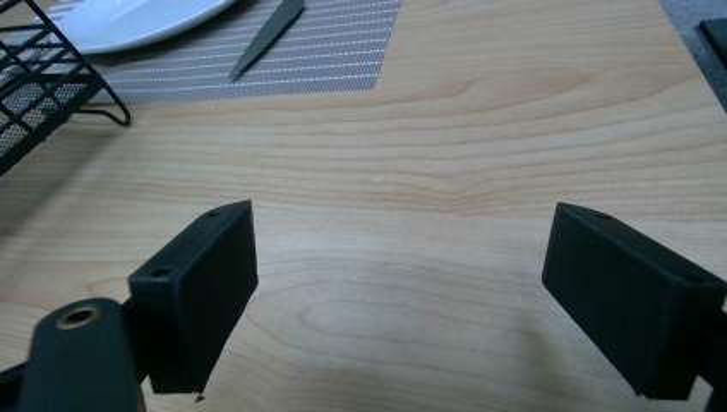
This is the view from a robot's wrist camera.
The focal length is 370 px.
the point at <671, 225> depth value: 12.0 cm
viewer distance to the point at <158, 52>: 28.9 cm
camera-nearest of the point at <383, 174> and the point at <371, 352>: The point at <371, 352>
